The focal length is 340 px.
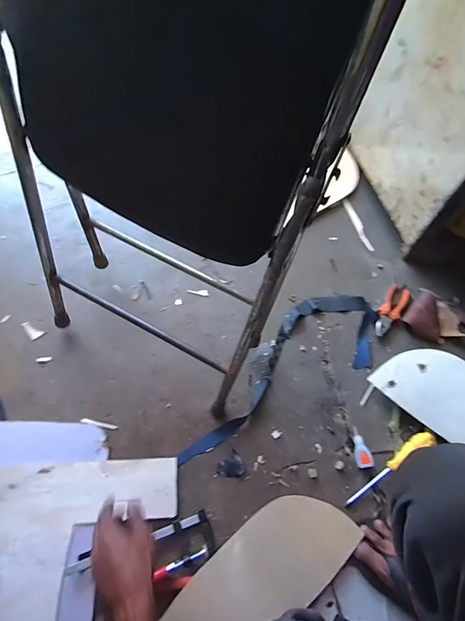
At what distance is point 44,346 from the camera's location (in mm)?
767

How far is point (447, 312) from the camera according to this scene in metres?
0.83

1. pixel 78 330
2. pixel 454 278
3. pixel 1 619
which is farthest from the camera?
pixel 454 278

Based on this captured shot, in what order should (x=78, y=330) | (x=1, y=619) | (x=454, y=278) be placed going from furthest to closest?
(x=454, y=278) → (x=78, y=330) → (x=1, y=619)

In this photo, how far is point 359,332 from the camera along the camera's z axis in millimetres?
806

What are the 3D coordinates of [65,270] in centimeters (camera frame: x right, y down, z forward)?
(-41.4, -10.0, 83.3)

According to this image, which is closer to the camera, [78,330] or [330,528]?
[330,528]

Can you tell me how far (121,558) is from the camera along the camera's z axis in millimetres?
427

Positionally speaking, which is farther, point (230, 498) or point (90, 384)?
point (90, 384)

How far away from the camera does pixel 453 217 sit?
88.1 centimetres

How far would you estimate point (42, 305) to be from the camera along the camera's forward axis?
0.81 meters

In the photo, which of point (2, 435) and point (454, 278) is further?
point (454, 278)

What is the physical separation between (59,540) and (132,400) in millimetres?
268

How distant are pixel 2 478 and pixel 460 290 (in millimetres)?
1136

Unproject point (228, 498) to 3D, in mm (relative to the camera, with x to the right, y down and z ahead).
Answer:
(-9, 370, 661)

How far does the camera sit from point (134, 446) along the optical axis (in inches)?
27.01

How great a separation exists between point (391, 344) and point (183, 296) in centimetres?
52.0

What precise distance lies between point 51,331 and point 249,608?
2.200 feet

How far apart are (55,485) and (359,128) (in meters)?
1.10

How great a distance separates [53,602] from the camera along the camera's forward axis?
1.885ft

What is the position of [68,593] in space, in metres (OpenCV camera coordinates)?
(-0.285, 0.490, 0.581)

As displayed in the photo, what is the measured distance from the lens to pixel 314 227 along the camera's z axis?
35.14 inches

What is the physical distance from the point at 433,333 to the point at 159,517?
0.72 metres
